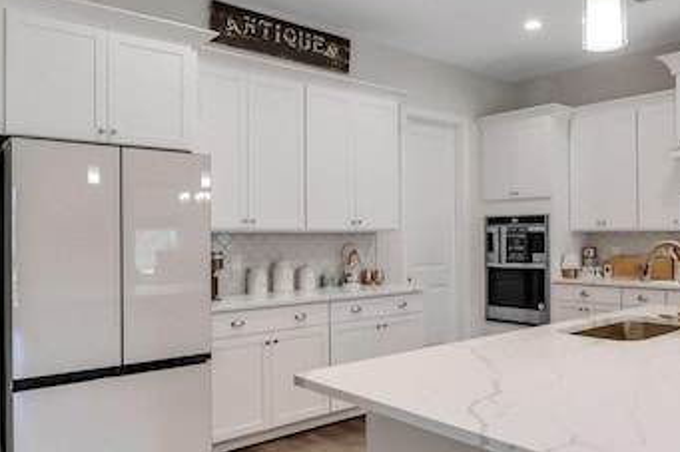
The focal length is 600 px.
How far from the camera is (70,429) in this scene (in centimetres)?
288

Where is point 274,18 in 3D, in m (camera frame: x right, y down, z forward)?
(-0.43, -1.45, 4.35)

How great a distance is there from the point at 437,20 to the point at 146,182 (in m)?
2.52

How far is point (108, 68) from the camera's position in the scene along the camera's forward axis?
3238mm

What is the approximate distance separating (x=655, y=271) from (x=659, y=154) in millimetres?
992

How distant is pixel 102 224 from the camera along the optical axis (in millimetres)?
2967

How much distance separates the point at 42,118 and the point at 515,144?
3.75 metres

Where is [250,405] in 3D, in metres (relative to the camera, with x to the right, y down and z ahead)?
(-0.51, 1.08, 3.68)

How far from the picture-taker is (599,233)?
5.23 metres

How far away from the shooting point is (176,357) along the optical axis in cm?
315

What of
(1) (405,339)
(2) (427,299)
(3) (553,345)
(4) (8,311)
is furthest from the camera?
(2) (427,299)

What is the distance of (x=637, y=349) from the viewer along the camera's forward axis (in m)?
1.99

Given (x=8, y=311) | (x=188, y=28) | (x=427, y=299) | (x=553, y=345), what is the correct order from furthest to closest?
(x=427, y=299) > (x=188, y=28) > (x=8, y=311) > (x=553, y=345)

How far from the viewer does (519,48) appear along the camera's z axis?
5.04 m

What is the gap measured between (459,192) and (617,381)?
4.08m

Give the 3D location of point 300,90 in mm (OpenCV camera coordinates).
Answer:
(-251, -945, 4298)

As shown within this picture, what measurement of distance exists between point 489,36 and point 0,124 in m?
3.43

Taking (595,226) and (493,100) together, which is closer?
(595,226)

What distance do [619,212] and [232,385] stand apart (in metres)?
3.36

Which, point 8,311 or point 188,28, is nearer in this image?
point 8,311

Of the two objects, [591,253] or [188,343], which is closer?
[188,343]

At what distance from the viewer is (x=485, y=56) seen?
5.29m

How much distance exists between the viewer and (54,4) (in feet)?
10.1
